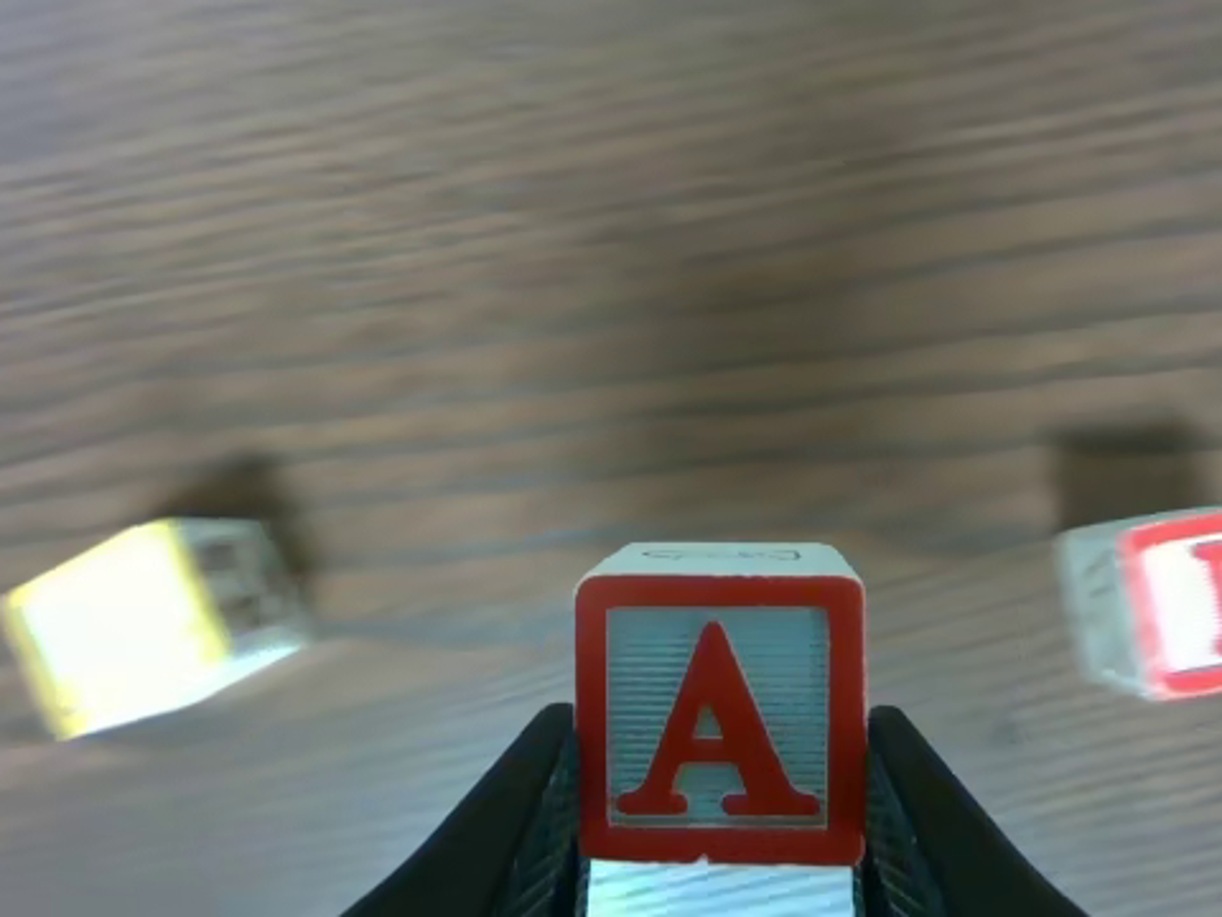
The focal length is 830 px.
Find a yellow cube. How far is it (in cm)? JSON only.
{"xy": [136, 625], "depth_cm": 14.9}
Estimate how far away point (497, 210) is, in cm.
18.7
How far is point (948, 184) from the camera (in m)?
0.184
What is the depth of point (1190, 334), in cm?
17.8
